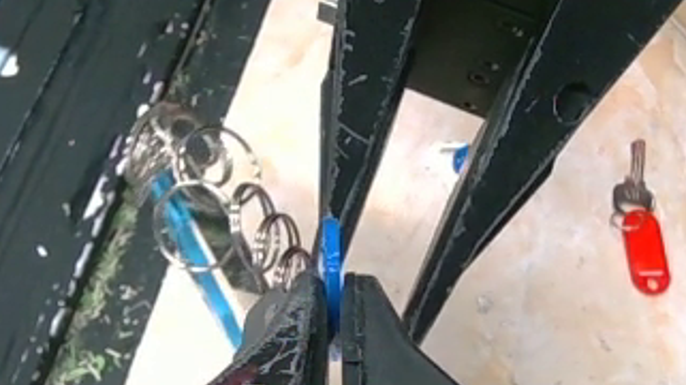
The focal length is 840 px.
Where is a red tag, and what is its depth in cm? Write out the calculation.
Location: (648, 259)
Edge pixels: (638, 211), (654, 293)
Apparent size = √((654 - 638)² + (293 - 211)²) = 84 px
Physical size ≈ 4.6 cm
Distance from the camera = focal length · physical size / apparent size = 840 · 4.6 / 84 = 46.0 cm
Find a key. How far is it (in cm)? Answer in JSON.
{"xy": [633, 195], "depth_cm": 47.7}
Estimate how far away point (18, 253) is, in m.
0.430
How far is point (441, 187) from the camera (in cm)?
47.1
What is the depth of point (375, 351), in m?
0.109
